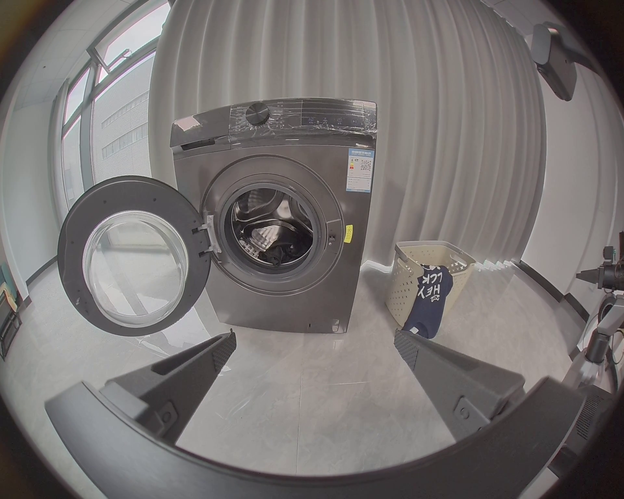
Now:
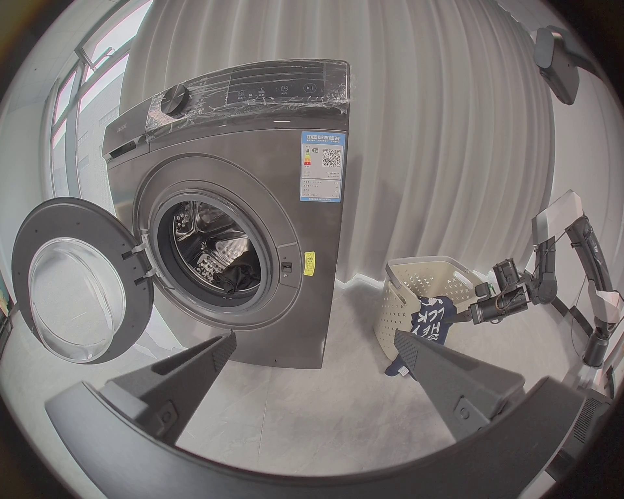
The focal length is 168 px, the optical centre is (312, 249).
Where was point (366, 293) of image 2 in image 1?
[377, 276]
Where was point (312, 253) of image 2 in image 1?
[351, 226]
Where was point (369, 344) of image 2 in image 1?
[383, 315]
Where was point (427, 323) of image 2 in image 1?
[430, 284]
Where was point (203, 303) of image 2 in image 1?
[256, 273]
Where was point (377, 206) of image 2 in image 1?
[384, 201]
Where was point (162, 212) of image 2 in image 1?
[235, 197]
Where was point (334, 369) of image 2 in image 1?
[356, 333]
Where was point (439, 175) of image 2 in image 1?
[436, 174]
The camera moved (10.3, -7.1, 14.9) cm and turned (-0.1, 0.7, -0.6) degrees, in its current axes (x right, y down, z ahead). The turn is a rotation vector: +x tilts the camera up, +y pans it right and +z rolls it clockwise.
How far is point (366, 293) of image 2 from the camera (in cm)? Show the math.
In image 1: (377, 276)
Lens distortion: small
Without the rotation = (377, 276) rotated by (0.1, -0.7, 0.6) degrees = (374, 276)
Shift in y = 276 - 293 = -17 px
Pixels from centre = 276 - 249 = 27 px
Depth = (focal length * move down - pixels from centre * move ahead) / shift = (168 * (-7.1) - 27 * 14.9) / (-17) = (-1192.8 - 402.3) / (-17) = -1595.1 / (-17) = 93.8 cm
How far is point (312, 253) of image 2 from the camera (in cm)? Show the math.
In image 1: (351, 226)
Lens distortion: small
Without the rotation = (351, 226) rotated by (0.1, -0.7, 0.6) degrees = (349, 226)
Shift in x = 349 - 312 = 37 px
Pixels from centre = 349 - 312 = 37 px
Depth = (focal length * move right - pixels from centre * move ahead) / shift = (168 * 10.3 - 37 * 14.9) / 37 = (1730.4 - 551.3) / 37 = 1179.1 / 37 = 31.9 cm
